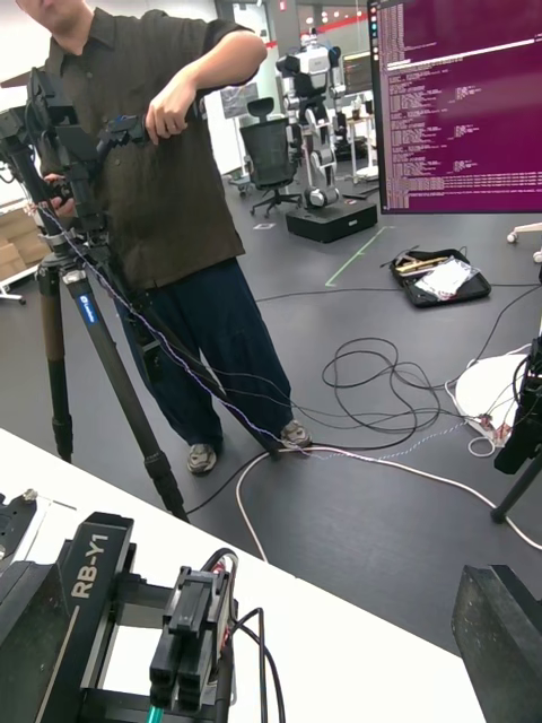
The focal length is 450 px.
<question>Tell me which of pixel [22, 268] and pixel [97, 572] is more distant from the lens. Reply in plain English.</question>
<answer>Farther: pixel [22, 268]</answer>
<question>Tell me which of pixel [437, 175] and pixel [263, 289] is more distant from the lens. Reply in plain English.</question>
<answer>Farther: pixel [263, 289]</answer>
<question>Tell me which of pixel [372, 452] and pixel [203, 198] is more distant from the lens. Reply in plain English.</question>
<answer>Farther: pixel [372, 452]</answer>
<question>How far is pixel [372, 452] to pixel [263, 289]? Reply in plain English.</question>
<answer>About 171 cm.</answer>
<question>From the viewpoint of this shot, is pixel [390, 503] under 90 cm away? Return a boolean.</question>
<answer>False</answer>
